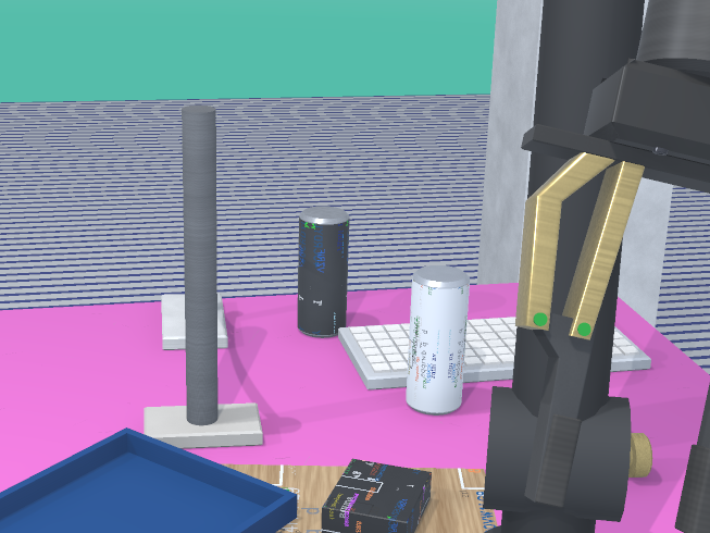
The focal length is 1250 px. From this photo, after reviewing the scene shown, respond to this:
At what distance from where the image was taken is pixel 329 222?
1289 mm

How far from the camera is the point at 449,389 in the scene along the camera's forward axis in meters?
1.161

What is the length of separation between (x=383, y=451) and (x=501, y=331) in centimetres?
27.9

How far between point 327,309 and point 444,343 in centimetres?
21.2

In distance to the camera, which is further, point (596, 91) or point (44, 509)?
point (44, 509)

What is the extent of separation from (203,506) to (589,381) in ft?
1.145

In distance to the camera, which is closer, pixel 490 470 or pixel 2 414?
pixel 490 470

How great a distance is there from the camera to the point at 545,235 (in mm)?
415

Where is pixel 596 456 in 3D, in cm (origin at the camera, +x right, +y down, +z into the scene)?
(15.7, 12.4, 81.0)

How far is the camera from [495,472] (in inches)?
32.23

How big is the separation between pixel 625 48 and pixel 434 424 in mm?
469

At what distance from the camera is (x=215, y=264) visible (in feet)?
3.487

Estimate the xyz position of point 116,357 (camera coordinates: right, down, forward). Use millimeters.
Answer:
(-243, 93, 1271)

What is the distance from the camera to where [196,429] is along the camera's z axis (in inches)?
43.20

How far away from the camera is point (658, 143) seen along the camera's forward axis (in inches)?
16.21

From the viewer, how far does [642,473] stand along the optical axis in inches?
41.63

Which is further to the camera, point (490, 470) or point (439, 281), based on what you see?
point (439, 281)
